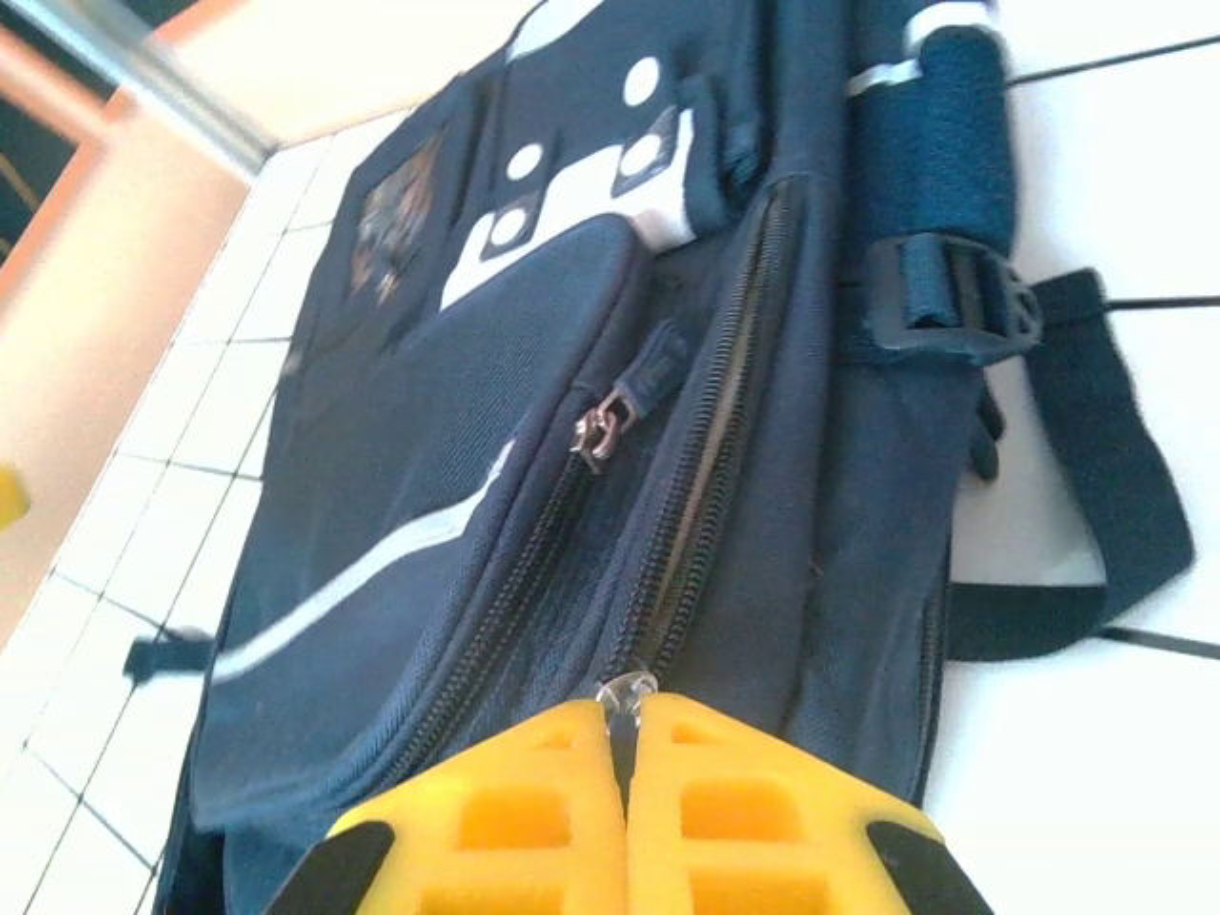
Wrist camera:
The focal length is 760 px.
### Which side should I shove the buckle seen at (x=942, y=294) from, left or right, so it slides out of the frame across the closer side edge?
[1] left
[2] right
[1]

### Were the wrist camera rolled upside down about its lens axis, would the buckle show up to the left or right of the zip seen at (x=689, y=528)?
[1] right
[2] left
[2]

